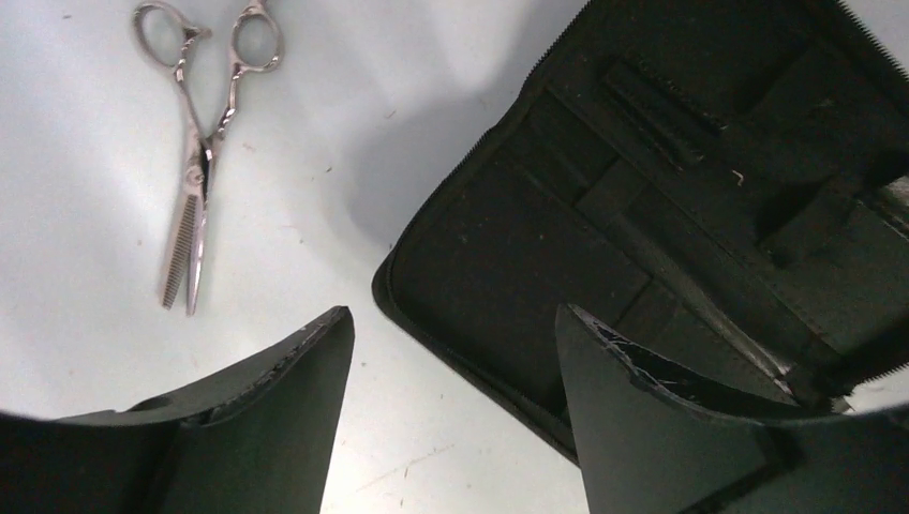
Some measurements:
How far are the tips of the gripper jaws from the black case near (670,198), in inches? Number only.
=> 4.7
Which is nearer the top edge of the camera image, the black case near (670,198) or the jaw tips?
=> the black case near (670,198)
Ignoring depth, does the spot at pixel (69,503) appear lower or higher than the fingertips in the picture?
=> lower
